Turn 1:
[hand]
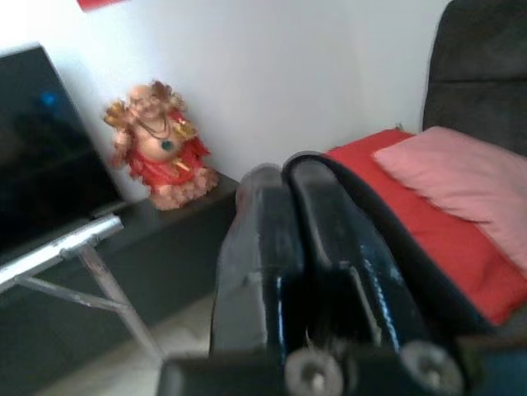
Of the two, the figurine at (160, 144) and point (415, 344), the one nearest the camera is point (415, 344).
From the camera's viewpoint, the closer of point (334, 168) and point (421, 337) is point (421, 337).
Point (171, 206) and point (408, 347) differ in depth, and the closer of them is point (408, 347).
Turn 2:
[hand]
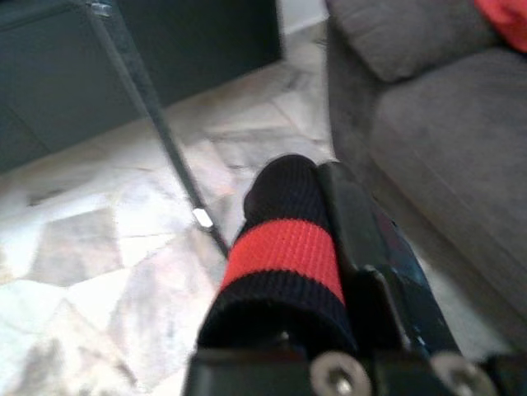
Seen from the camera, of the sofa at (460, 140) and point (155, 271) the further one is point (155, 271).
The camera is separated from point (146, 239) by 96.6 centimeters.
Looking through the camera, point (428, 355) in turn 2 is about 6.4 centimeters away.
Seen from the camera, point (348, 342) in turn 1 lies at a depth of 7.5 centimeters.
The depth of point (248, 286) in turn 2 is 7.4 centimeters.
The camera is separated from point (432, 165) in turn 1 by 88.2 centimeters.
